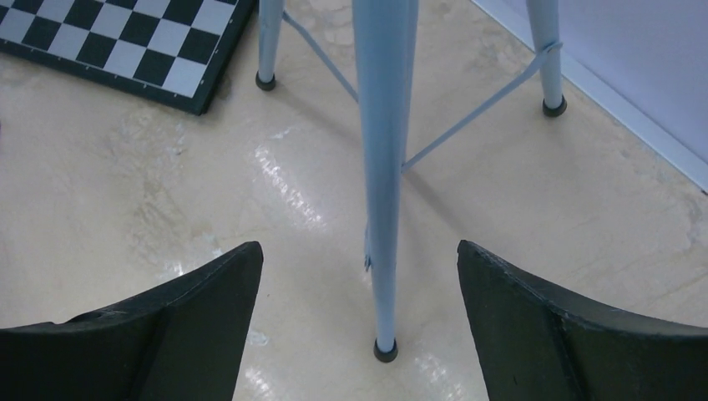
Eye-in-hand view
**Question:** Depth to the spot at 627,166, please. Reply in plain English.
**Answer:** It's roughly 0.320 metres from the lens.

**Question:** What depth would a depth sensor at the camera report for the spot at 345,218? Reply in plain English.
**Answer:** Close to 0.335 metres.

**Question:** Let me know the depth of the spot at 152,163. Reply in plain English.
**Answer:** Maybe 0.364 metres.

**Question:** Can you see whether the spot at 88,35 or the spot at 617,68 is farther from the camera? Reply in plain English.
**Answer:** Looks like the spot at 88,35.

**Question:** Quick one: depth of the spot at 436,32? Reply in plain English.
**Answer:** 0.364 metres or so.

